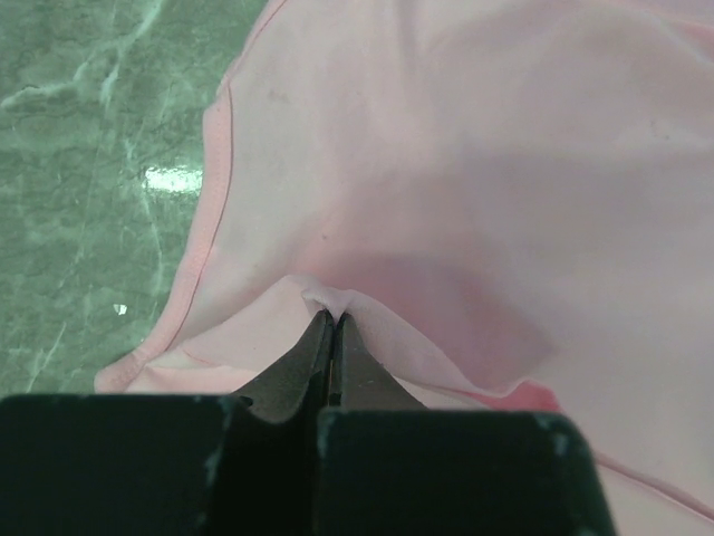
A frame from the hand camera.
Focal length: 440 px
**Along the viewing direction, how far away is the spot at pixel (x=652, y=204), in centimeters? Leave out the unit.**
23.4

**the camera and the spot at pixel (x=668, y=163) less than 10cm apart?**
no

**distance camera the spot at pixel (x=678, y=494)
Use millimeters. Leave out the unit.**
264

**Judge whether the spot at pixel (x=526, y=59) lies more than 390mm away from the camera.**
no

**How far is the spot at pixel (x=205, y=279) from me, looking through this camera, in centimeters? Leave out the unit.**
24.2

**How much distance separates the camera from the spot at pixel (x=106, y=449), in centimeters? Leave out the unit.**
3.2

